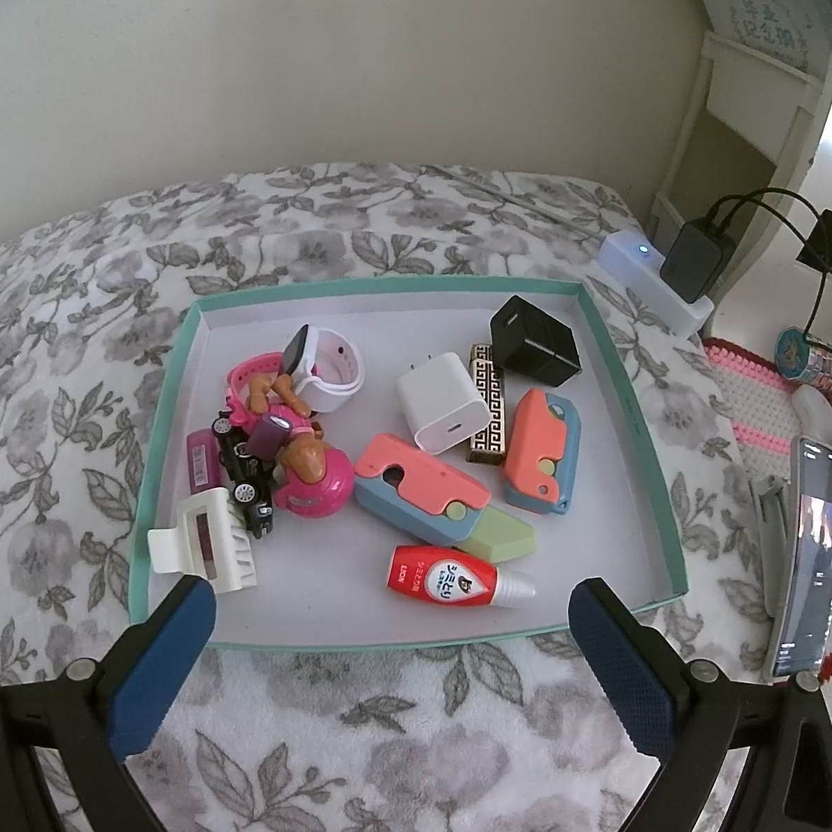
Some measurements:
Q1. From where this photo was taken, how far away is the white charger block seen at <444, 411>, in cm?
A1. Around 22.0 centimeters.

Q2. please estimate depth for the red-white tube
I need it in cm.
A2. 19.5 centimeters, roughly.

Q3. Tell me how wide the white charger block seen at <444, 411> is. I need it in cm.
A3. Probably around 4.1 centimeters.

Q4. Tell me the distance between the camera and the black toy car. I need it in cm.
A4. I'd say 21.0 centimeters.

